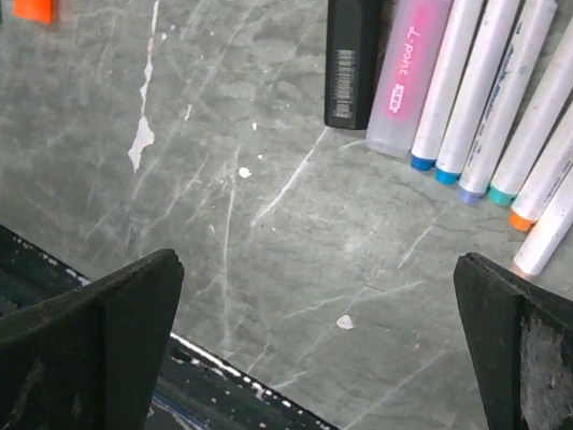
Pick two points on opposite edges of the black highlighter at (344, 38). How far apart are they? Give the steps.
Real size ≈ 2.7 cm
Edge pixels: (325, 38), (380, 40)
Size in pixels = √((380 - 325)² + (40 - 38)²) = 55 px
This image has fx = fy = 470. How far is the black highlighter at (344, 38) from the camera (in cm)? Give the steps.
Depth = focal length · real size / size in pixels = 470 · 2.7 / 55 = 23.1 cm
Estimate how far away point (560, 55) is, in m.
0.19
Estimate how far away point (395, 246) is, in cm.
25.1
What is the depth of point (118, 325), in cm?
10.7
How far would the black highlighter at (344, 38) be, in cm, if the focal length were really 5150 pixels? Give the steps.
Depth = focal length · real size / size in pixels = 5150 · 2.7 / 55 = 252.8 cm
